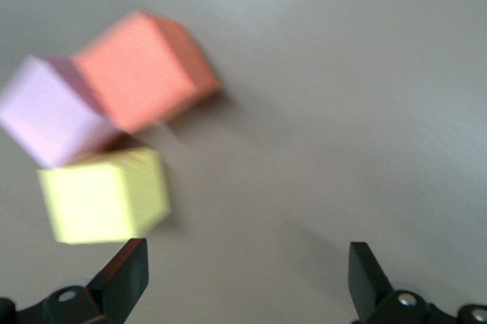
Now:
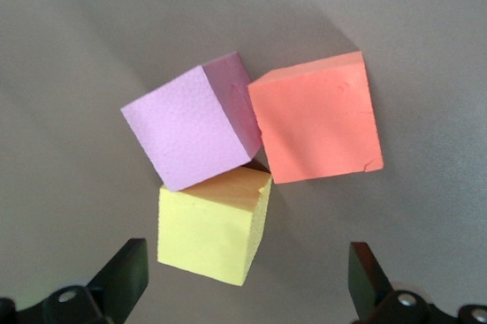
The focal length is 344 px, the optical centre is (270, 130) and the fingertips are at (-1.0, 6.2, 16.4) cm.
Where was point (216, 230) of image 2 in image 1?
[97, 192]
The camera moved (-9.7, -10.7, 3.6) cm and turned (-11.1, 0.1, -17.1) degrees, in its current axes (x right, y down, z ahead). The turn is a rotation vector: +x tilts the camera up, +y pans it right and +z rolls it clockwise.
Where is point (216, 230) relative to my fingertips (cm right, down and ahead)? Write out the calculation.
Same point in image 1: (97, 192)
Lens distortion: small
Without the rotation = (97, 192) rotated by (11.1, -0.1, 17.1) degrees = (96, 72)
Disparity in y = 72 - 230 = -158 px
Pixels from centre = 72 - 130 = -58 px
Depth = (focal length * move down - pixels from centre * move ahead) / disparity = (344 * (-10.7) - (-58) * 3.6) / (-158) = (-3680.8 - (-208.8)) / (-158) = -3472 / (-158) = 22.0 cm
Right of the camera = (x - centre x) * depth / focal length = (216 - 270) * 22.0 / 344 = -3.5 cm
Down from the camera = (y - centre y) * depth / focal length = (230 - 130) * 22.0 / 344 = 6.4 cm
From the fingertips = (right, down, depth) - fingertips = (-3.5, 6.4, 22.0) - (-1.0, 6.2, 16.4) = (-2.5, 0.2, 5.6) cm
Between the fingers? no
